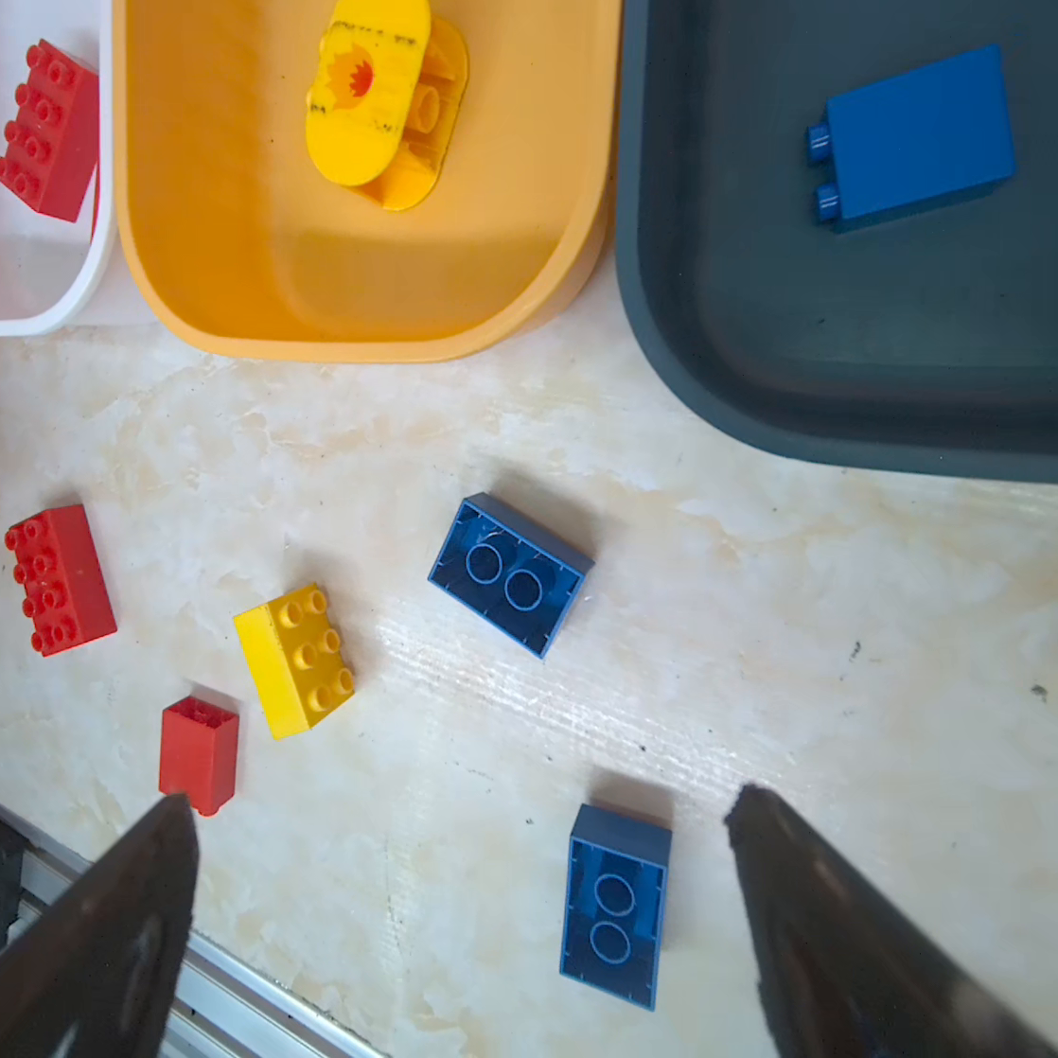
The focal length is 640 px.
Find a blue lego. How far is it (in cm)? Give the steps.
Location: (616, 847)
Opposite edges: (567, 902), (662, 911)
Apparent size = √((662 − 567)² + (911 − 902)²) = 95 px
Actual size ≈ 3.1 cm
Distance = focal length × actual size ÷ apparent size = 640 × 3.1 ÷ 95 = 20.9 cm
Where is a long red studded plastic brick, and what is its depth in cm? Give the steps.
Location: (67, 606)
Opposite edges: (40, 514), (77, 646)
Apparent size = √((77 − 40)² + (646 − 514)²) = 137 px
Actual size ≈ 6.3 cm
Distance = focal length × actual size ÷ apparent size = 640 × 6.3 ÷ 137 = 29.4 cm
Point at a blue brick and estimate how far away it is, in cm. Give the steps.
Location: (508, 567)
Opposite edges: (450, 531), (568, 610)
Apparent size = √((568 − 450)² + (610 − 531)²) = 142 px
Actual size ≈ 4.8 cm
Distance = focal length × actual size ÷ apparent size = 640 × 4.8 ÷ 142 = 21.6 cm
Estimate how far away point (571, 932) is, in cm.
21.6
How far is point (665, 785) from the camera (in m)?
0.223
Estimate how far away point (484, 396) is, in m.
0.238
